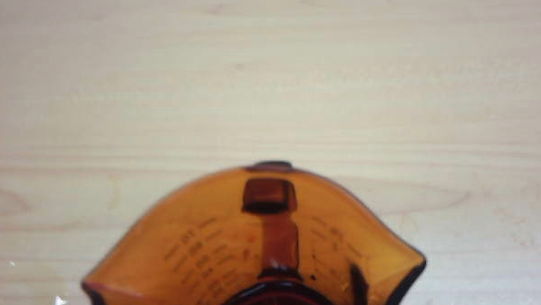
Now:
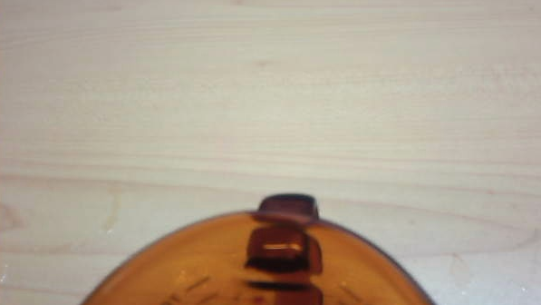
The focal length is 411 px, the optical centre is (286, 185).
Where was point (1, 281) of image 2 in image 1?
[18, 255]
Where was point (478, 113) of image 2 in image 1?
[423, 103]
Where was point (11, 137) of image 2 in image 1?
[11, 135]
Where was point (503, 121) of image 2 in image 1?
[443, 108]
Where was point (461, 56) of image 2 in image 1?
[409, 57]
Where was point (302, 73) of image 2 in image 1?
[274, 73]
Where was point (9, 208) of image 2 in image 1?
[18, 195]
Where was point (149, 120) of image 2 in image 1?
[140, 116]
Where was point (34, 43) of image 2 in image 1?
[23, 51]
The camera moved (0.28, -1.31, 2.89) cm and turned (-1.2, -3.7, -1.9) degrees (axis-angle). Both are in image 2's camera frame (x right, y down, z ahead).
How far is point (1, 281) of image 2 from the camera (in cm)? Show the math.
In image 1: (18, 255)
Lens distortion: small
Corrected for the turn = (18, 255) rotated by (1.2, 3.7, 1.9) degrees = (53, 236)
Disparity in x = 53 - 1 = 52 px
Pixels from centre = 53 - 286 = -233 px
Depth = (focal length * move right - pixels from centre * move ahead) / disparity = (411 * 0.28 - (-233) * 2.89) / 52 = (115.08 - (-673.37)) / 52 = 788.45 / 52 = 15.2 cm
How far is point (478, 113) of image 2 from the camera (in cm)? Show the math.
In image 1: (423, 103)
Lens distortion: small
Corrected for the turn = (423, 103) rotated by (1.2, 3.7, 1.9) degrees = (457, 97)
Disparity in x = 457 - 478 = -21 px
Pixels from centre = 457 - 286 = 171 px
Depth = (focal length * move right - pixels from centre * move ahead) / disparity = (411 * 0.28 - 171 * 2.89) / (-21) = (115.08 - 494.19) / (-21) = -379.11 / (-21) = 18.1 cm
